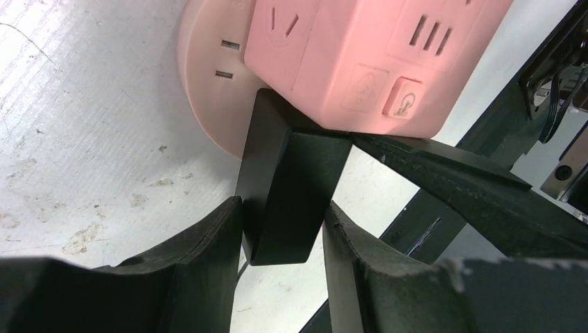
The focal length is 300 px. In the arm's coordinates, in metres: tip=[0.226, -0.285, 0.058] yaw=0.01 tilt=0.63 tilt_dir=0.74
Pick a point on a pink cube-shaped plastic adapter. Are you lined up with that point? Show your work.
Pink cube-shaped plastic adapter: at (368, 62)
Where the gripper would land if lowered vertically: (282, 204)
Gap right in the picture ≈ 0.004 m
Gap up in the picture ≈ 0.073 m
Picture right, in the arm's axes = (cos(yaw), sin(yaw)) = (cos(0.01), sin(0.01)) = (1.000, 0.010)
Picture up, in the arm's axes = (-sin(yaw), cos(yaw)) = (-0.010, 1.000)
Move = gap right * picture right + gap up * picture up = 0.004 * (1.000, 0.010) + 0.073 * (-0.010, 1.000) = (0.003, 0.073) m
New position = tip + move = (0.226, -0.285) + (0.003, 0.073) = (0.229, -0.212) m
Distance to move = sqrt(0.003^2 + 0.073^2) = 0.073 m
Lined up (within 0.02 m)? 0.073 >= 0.02, so no
